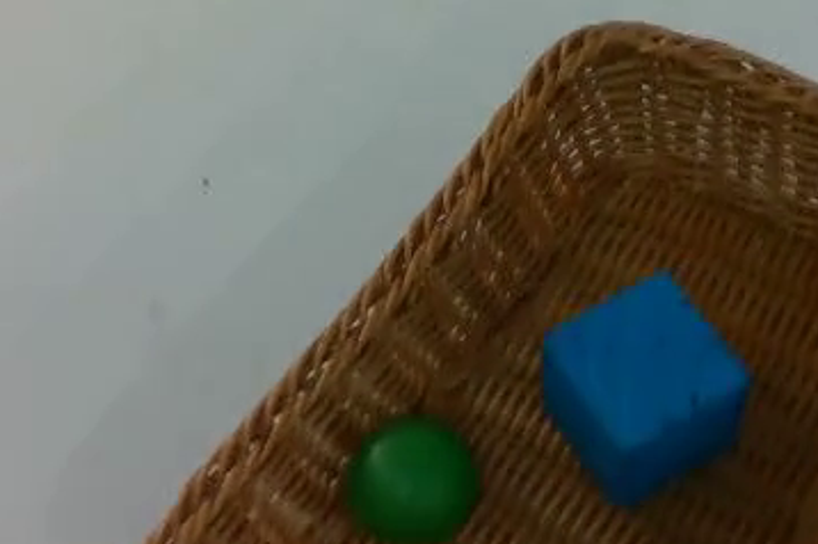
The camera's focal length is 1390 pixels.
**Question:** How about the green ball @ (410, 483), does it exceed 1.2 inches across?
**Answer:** yes

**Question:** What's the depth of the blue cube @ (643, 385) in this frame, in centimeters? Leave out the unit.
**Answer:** 44.5

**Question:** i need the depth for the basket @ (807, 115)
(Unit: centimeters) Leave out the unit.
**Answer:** 50.9

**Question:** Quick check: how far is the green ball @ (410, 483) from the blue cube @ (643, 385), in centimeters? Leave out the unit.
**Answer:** 8.2

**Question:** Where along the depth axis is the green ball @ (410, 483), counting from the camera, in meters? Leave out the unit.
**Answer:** 0.452

